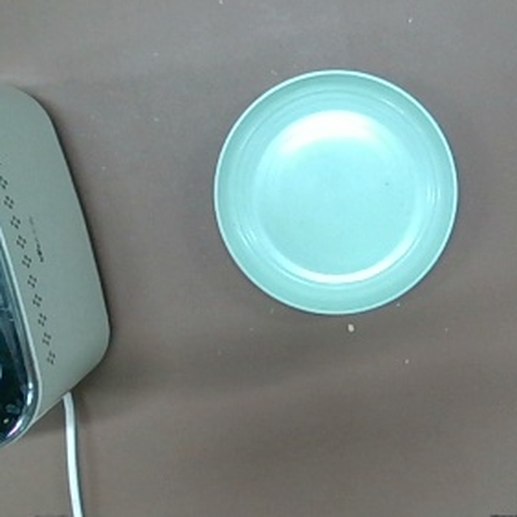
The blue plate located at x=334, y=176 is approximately 7.7 inches in width.
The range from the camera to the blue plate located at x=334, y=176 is 23.3 inches.
